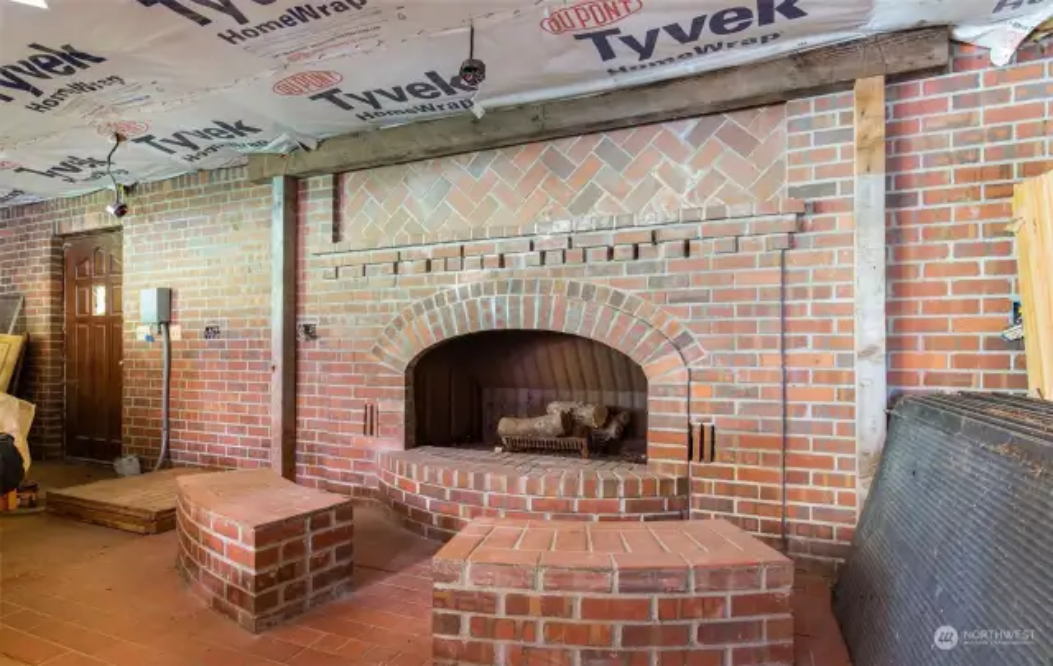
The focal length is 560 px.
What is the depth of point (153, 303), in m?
4.516
